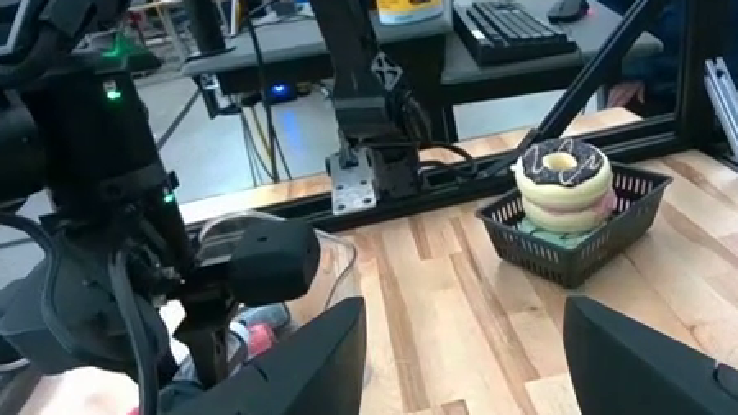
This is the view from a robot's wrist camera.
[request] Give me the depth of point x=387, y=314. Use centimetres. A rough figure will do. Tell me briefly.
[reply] Somewhere near 47 centimeters.
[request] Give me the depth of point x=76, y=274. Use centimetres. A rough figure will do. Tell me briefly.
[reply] Somewhere near 25 centimeters.
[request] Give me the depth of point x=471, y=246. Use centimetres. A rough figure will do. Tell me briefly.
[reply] Somewhere near 53 centimeters.
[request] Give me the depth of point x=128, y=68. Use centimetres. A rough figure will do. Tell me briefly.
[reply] Somewhere near 29 centimeters.
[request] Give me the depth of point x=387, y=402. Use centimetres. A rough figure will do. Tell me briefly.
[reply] Somewhere near 38 centimeters.
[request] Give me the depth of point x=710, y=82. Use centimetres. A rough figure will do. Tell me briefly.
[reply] Somewhere near 56 centimeters.
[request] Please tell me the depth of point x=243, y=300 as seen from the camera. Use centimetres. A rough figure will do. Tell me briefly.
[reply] About 29 centimeters from the camera.
